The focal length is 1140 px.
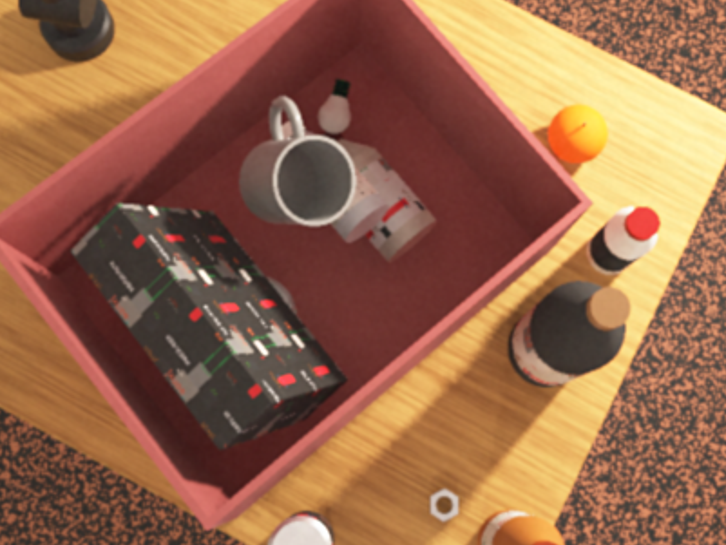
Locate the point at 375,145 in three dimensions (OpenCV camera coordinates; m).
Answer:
(0.013, -0.130, 1.164)

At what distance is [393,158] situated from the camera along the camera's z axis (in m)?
1.16

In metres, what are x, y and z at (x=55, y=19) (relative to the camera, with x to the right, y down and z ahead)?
(-0.294, -0.242, 1.084)

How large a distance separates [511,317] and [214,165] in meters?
0.34

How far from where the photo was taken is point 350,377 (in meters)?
1.12

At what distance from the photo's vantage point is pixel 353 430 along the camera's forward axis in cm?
112.0

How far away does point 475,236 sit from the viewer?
1.15 m

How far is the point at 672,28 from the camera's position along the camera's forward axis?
212.2cm

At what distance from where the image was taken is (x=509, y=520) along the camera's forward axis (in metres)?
0.98

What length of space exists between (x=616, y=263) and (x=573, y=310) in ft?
0.67

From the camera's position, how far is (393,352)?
112.9 centimetres

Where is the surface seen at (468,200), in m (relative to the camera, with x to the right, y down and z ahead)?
(0.107, -0.074, 1.155)

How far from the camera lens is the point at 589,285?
0.94 m

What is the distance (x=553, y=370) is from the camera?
982mm
